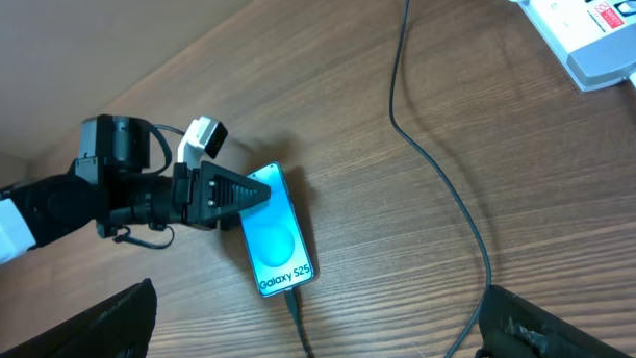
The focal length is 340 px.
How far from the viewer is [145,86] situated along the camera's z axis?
701mm

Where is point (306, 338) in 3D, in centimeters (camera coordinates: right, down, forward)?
(-1.2, 16.6, 35.1)

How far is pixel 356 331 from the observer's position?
0.33 meters

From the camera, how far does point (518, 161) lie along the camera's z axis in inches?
11.76

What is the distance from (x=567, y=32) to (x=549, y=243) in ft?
0.59

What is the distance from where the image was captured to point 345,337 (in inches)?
13.03

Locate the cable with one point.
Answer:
(451, 188)

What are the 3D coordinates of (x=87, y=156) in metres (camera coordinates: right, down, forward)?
(-0.244, -0.024, 0.355)

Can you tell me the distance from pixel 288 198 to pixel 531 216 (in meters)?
0.24

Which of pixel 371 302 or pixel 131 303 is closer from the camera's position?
pixel 131 303

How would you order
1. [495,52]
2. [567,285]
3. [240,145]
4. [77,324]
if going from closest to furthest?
1. [77,324]
2. [567,285]
3. [495,52]
4. [240,145]

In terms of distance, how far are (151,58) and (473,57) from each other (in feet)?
1.99

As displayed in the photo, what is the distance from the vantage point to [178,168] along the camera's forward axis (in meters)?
0.35

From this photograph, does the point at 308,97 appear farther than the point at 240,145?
No

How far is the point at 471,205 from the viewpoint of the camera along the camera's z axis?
30.9 cm

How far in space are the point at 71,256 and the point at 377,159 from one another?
631 millimetres

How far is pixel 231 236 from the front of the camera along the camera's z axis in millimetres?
447

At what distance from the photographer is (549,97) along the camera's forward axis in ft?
0.99
